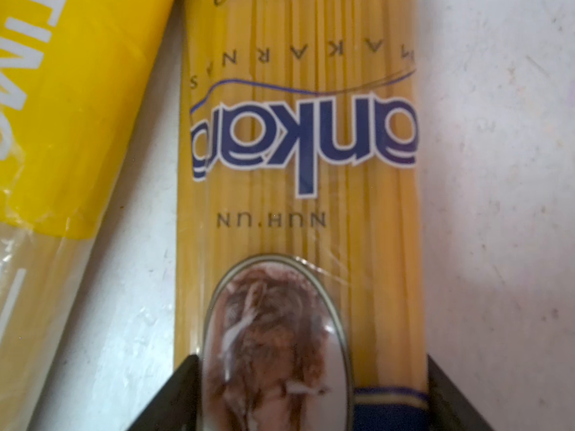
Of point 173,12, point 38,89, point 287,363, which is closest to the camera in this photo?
point 287,363

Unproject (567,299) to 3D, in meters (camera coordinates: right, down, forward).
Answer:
(0.081, 0.022, 0.092)

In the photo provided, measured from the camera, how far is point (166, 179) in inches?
4.94

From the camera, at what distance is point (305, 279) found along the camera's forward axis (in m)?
0.08

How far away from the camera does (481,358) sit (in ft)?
0.32

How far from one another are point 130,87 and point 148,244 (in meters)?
0.05

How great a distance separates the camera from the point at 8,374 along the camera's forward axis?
4.25 inches

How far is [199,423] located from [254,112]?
0.07m

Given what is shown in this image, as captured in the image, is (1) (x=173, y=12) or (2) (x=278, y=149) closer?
(2) (x=278, y=149)

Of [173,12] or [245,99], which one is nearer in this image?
[245,99]

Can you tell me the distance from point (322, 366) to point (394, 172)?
0.05 metres

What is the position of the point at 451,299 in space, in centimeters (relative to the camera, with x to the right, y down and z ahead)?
(5.0, 2.4, 10.0)

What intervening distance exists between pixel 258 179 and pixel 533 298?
0.09 m

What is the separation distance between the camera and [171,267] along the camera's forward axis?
0.12m

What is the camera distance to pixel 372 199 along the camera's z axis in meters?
0.08

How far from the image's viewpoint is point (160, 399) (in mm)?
81

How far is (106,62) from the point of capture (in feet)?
0.35

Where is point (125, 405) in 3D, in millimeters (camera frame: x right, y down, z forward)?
(-56, 61, 124)

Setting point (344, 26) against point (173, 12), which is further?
point (173, 12)

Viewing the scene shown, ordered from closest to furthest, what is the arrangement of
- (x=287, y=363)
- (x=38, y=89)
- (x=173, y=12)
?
1. (x=287, y=363)
2. (x=38, y=89)
3. (x=173, y=12)

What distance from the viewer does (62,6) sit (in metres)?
0.10

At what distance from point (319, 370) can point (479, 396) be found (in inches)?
2.15

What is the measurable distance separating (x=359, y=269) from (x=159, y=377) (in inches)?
3.31
